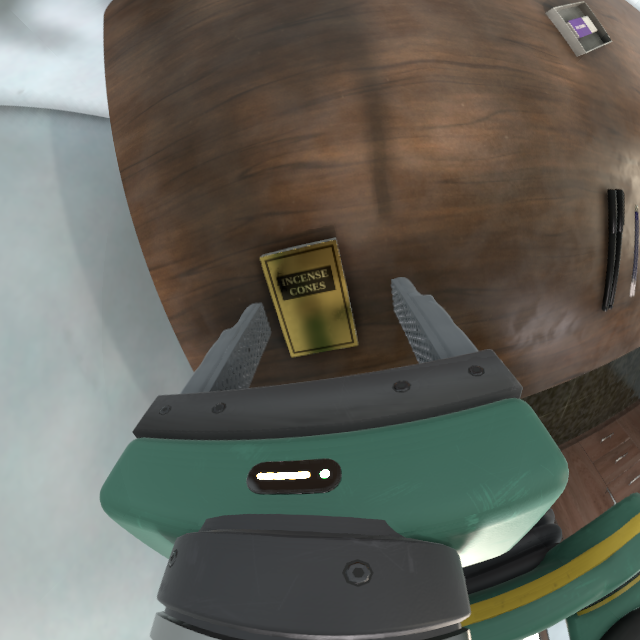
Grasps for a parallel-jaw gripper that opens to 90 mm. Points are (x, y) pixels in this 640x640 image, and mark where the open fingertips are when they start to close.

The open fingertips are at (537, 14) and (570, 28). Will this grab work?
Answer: Yes

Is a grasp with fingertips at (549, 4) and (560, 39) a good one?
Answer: No

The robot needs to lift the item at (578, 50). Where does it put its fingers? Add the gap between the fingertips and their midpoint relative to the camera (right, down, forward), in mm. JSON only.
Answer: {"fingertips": [[541, 20], [573, 30]], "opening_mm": 56, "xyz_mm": [250, -309, 85]}

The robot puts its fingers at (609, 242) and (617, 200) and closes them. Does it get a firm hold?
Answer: No

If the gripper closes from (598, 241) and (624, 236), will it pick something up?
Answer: Yes

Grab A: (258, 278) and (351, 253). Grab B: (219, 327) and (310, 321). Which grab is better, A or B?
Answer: A

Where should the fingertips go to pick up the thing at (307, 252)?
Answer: [[265, 309], [360, 290]]

